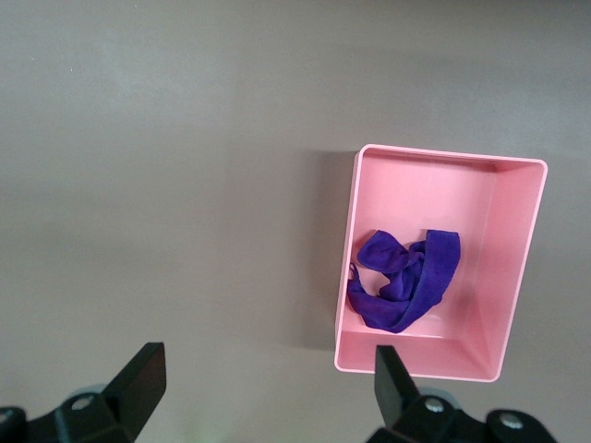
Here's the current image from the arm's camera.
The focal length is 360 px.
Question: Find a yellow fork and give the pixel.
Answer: yellow fork not visible

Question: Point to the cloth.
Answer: (405, 281)

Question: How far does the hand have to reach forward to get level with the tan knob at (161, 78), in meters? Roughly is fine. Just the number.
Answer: can't see any tan knob

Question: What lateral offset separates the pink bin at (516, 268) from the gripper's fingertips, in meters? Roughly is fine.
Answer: right by 0.31

